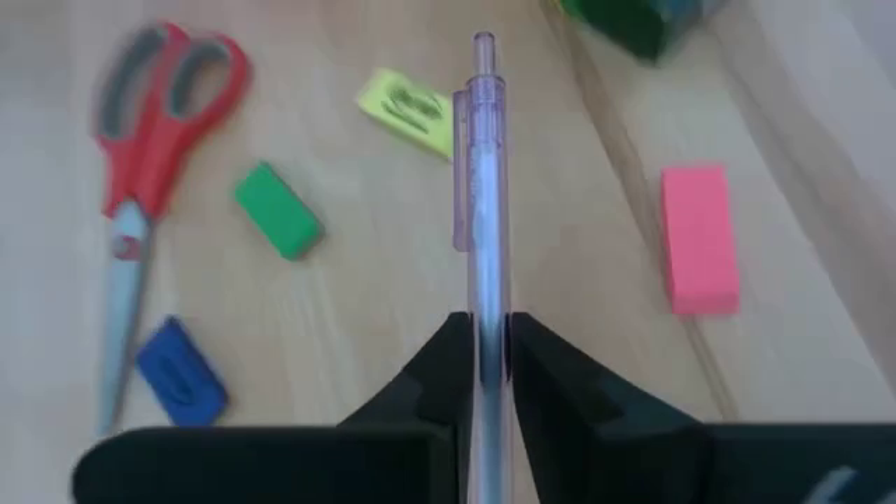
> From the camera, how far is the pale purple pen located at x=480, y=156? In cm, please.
11.1 centimeters
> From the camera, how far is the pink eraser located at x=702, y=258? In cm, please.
14.5 centimeters
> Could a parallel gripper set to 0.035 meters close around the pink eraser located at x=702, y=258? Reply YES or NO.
YES
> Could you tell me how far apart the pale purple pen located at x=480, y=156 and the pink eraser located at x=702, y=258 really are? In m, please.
0.085 meters
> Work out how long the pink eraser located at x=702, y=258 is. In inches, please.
1.9 inches
